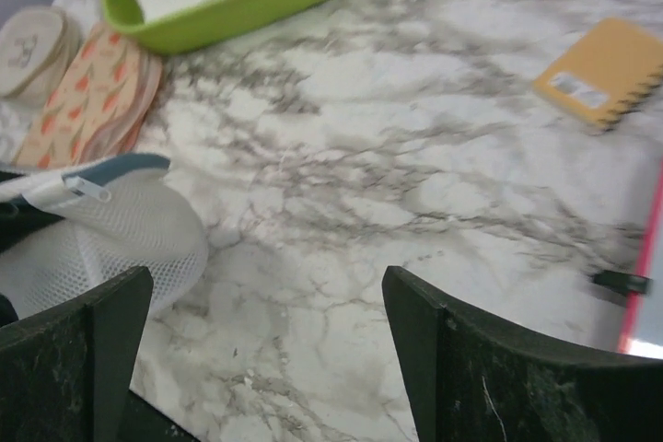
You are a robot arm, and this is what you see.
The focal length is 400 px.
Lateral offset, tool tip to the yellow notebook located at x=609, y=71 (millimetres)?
Best guess: 326 millimetres to the right.
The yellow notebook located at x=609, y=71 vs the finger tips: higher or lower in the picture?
The yellow notebook located at x=609, y=71 is higher in the picture.
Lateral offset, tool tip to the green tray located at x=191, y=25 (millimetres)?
Best guess: 101 millimetres to the left.
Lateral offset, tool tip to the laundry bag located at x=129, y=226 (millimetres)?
Best guess: 94 millimetres to the left.
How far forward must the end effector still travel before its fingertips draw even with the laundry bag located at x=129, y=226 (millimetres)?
88 millimetres from the fingertips.
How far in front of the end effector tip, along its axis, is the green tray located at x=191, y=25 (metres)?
I'd say 0.422 metres.
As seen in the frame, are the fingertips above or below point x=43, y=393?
The fingertips appear above point x=43, y=393 in the frame.
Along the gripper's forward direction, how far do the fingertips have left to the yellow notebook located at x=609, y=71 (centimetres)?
27.2 centimetres or so.
